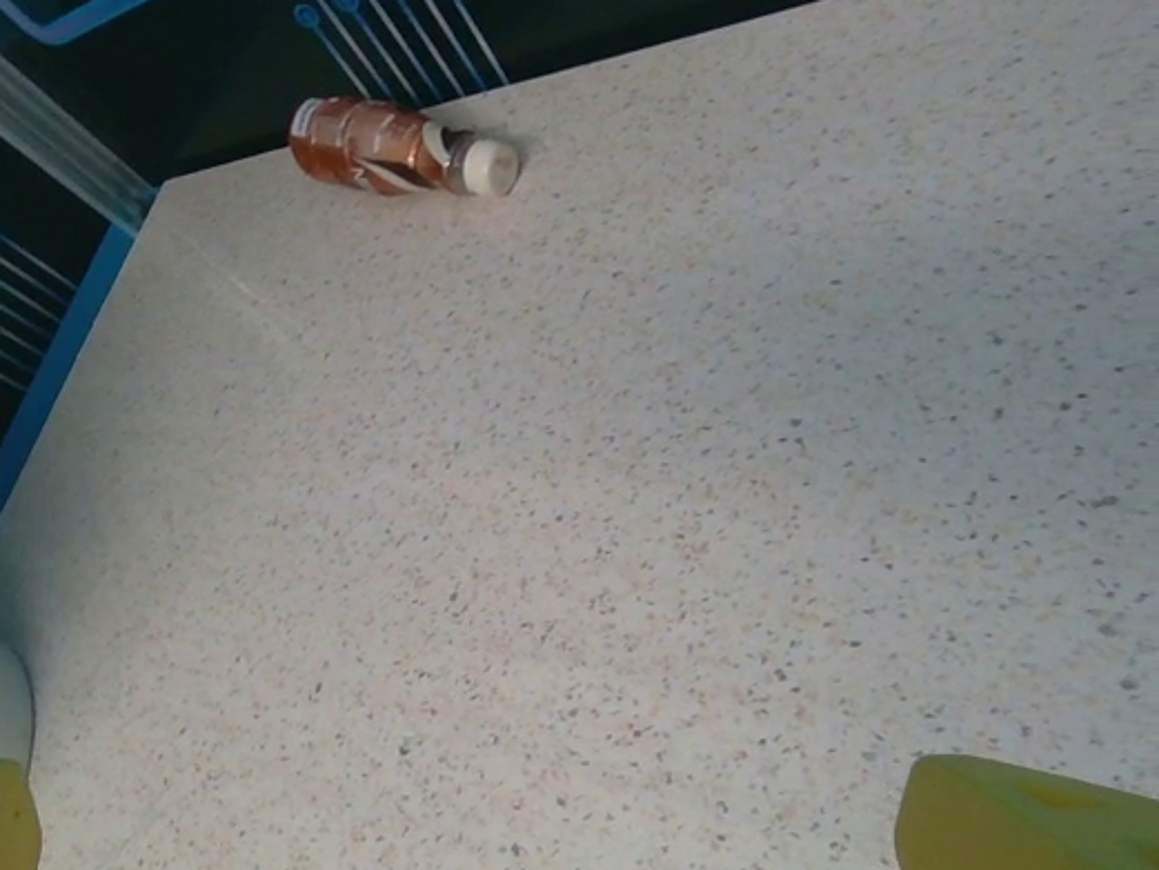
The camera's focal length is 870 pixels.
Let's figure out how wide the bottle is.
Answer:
0.050 meters
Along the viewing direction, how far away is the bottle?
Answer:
0.541 meters
